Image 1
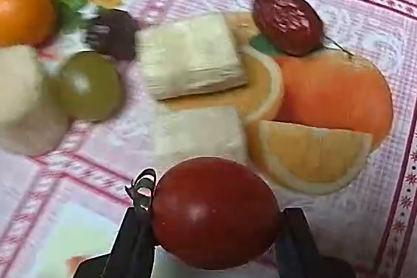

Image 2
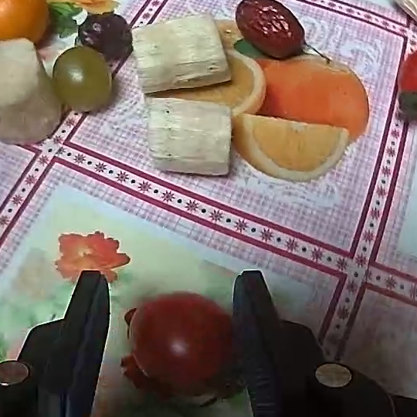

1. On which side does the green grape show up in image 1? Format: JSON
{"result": "left"}
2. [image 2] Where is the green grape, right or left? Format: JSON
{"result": "left"}
